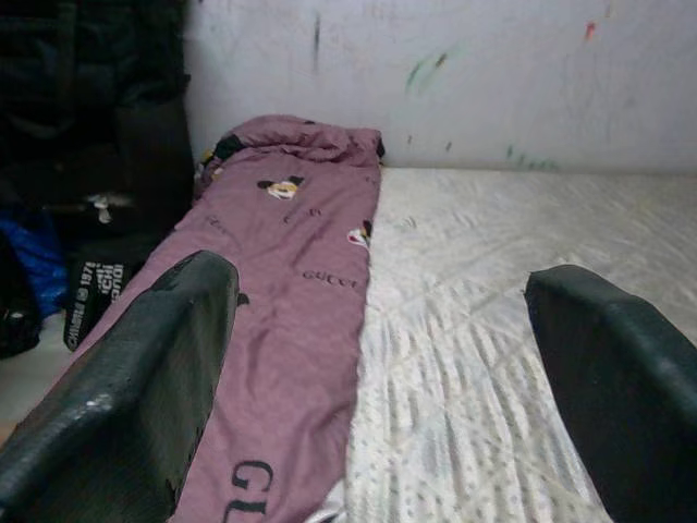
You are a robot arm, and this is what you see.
The distance between the lens and point (36, 21) is 87.1 cm.
Looking at point (259, 320) and point (92, 359), the camera sits closer to point (92, 359).
From point (414, 426) to the blanket located at (293, 283) it is 33.2 cm.
